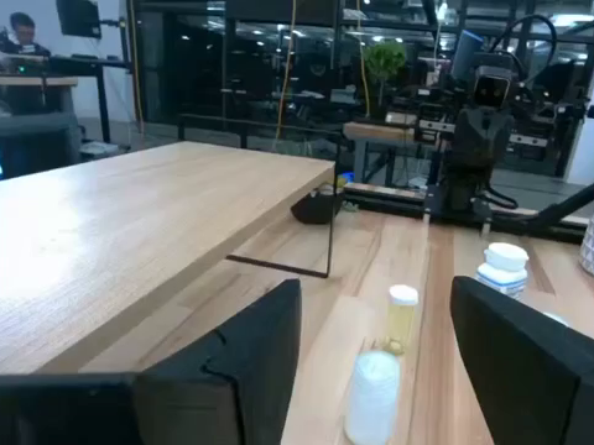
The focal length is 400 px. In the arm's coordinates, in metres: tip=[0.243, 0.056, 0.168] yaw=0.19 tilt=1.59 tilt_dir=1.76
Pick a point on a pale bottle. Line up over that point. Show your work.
Pale bottle: pixel (371, 389)
Going straight down, the gripper lands at: (359, 414)
Error right in the image ≈ 0.023 m
Error up in the image ≈ 0.117 m
Image right, in the arm's axes = (cos(yaw), sin(yaw)) = (cos(0.19), sin(0.19)) = (0.982, 0.189)
Image up, in the arm's axes = (-sin(yaw), cos(yaw)) = (-0.189, 0.982)
Move = error right · image right + error up · image up = 0.023 · (0.982, 0.189) + 0.117 · (-0.189, 0.982) = (0.000, 0.119) m
New position = tip + move = (0.243, 0.056) + (0.000, 0.119) = (0.243, 0.175) m
Distance to move = √(0.000² + 0.119²) = 0.119 m
Lined up before the move (within 0.02 m)? 0.119 ≥ 0.02, so no
